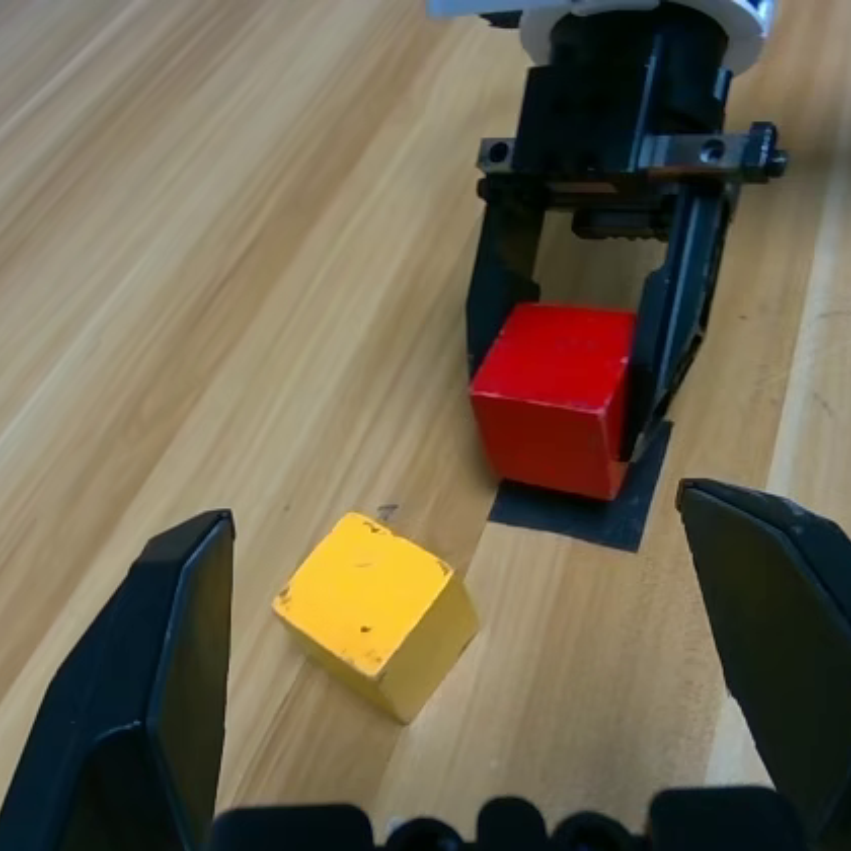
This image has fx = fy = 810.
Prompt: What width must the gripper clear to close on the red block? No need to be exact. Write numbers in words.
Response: four centimetres

